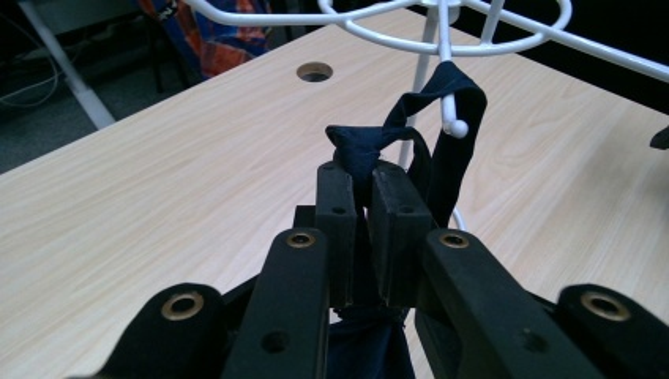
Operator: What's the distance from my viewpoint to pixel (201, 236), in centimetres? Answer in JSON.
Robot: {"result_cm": 30.4}
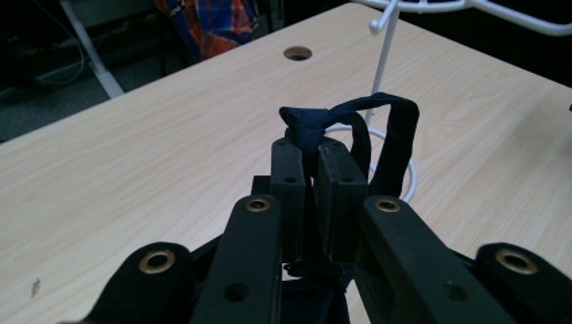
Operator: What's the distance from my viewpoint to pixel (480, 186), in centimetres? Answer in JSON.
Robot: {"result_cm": 32.8}
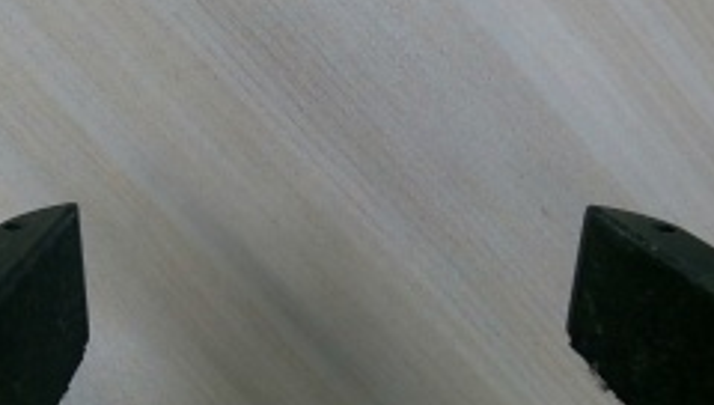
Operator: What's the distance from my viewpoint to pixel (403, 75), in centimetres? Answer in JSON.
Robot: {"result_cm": 15.0}
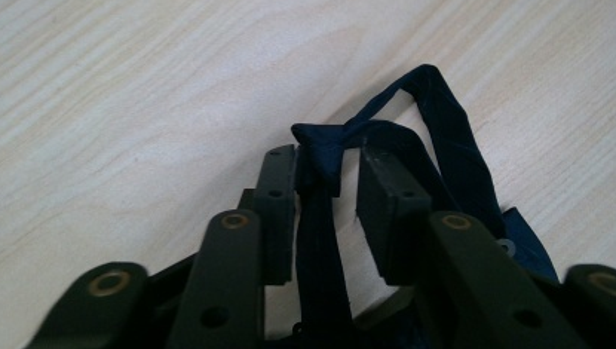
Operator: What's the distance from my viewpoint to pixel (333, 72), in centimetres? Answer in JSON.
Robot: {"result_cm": 12.3}
